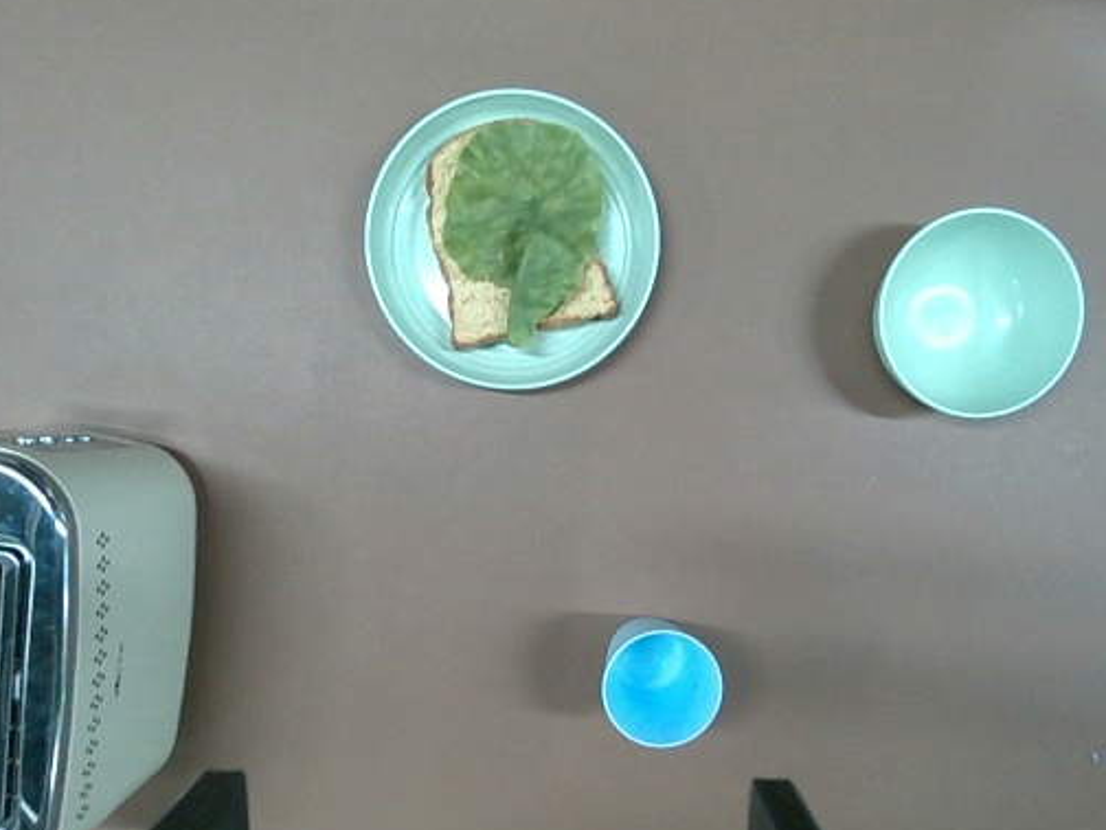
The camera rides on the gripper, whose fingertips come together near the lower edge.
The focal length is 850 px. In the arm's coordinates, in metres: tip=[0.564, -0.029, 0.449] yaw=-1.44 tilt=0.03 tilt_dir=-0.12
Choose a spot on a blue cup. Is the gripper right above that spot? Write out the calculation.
Blue cup: at (661, 690)
Where the gripper would land: (535, 553)
Gap right in the image: about 0.086 m
Gap up in the image: about -0.095 m
Image right, in the arm's axes = (cos(yaw), sin(yaw)) = (cos(-1.44), sin(-1.44)) = (0.130, -0.991)
Image up, in the arm's axes = (-sin(yaw), cos(yaw)) = (0.991, 0.130)
Move = gap right * image right + gap up * image up = 0.086 * (0.130, -0.991) + (-0.095) * (0.991, 0.130) = (-0.083, -0.098) m
Target = tip + move = (0.564, -0.029) + (-0.083, -0.098) = (0.481, -0.127) m
Length of the move = sqrt((-0.083)^2 + (-0.098)^2) = 0.128 m
Lined up (within 0.02 m)? 0.128 >= 0.02, so no
